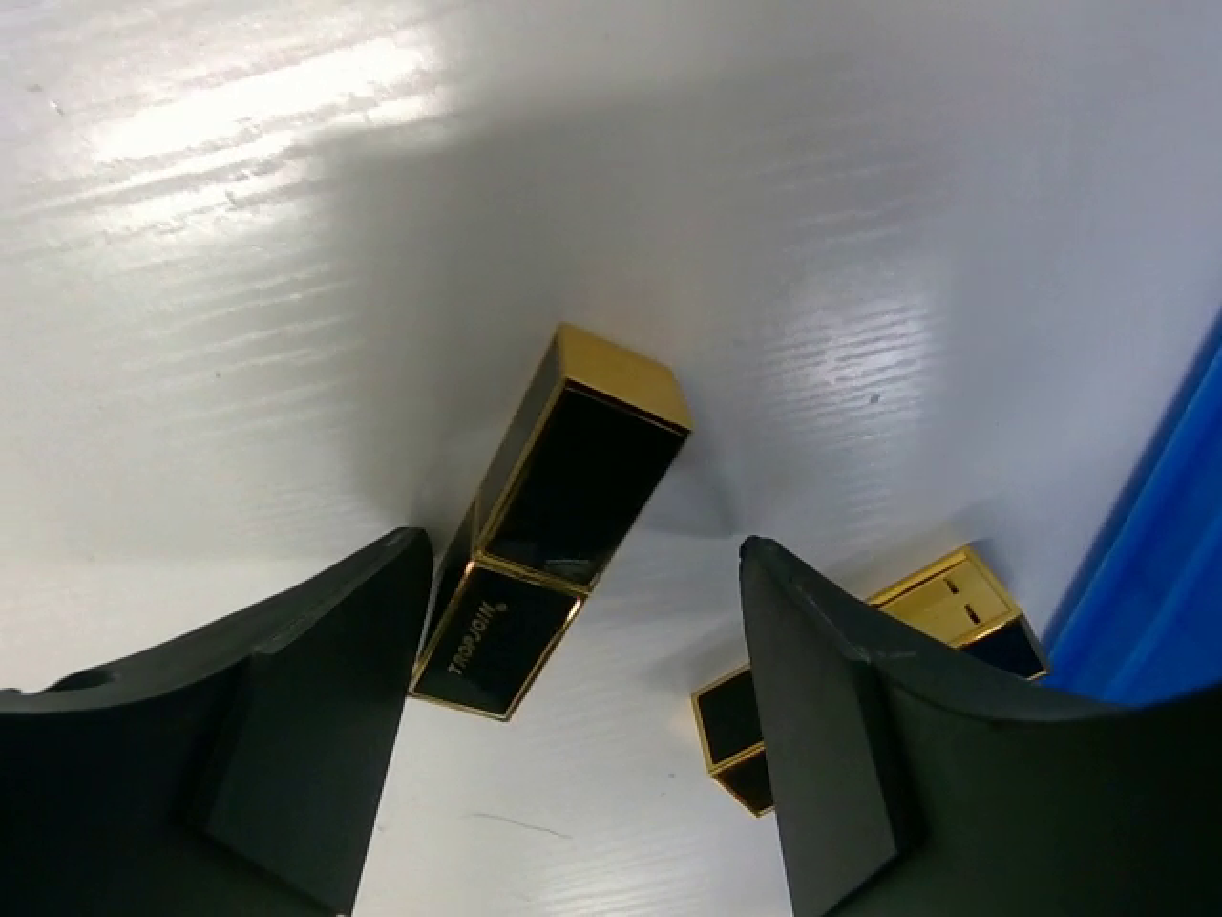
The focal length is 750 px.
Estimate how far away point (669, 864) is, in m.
0.218
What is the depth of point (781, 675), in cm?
11.6
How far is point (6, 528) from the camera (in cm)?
14.0
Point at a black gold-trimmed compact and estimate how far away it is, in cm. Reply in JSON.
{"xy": [600, 425], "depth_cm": 11.2}
